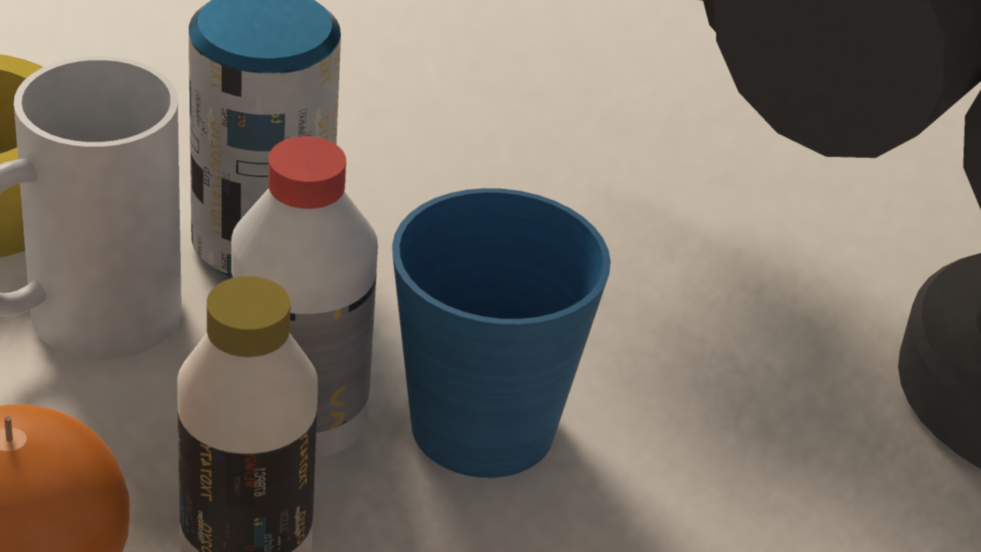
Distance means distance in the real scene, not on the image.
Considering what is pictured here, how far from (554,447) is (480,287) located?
0.075 metres

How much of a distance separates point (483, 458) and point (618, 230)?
7.52 inches

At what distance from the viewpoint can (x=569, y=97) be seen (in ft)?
3.526

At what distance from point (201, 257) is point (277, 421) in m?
0.216

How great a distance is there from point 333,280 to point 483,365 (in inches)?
2.65

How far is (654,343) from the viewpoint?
92.2cm

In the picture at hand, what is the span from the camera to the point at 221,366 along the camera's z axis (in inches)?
28.74

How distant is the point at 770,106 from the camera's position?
82.5cm

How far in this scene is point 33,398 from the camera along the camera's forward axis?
86.1cm

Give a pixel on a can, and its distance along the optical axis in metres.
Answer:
(253, 104), 0.868 metres

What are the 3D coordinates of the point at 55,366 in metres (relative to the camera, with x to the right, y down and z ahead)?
(-0.188, 0.039, 0.878)

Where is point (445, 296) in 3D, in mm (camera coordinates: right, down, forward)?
(-19, 9, 860)

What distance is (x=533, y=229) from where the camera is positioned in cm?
84.8

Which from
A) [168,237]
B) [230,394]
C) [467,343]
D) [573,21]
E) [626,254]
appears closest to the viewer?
[230,394]

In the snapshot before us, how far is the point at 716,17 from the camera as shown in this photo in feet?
2.694

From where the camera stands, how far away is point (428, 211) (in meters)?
0.832

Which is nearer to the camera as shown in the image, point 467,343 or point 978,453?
point 467,343

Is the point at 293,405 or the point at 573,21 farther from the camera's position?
the point at 573,21
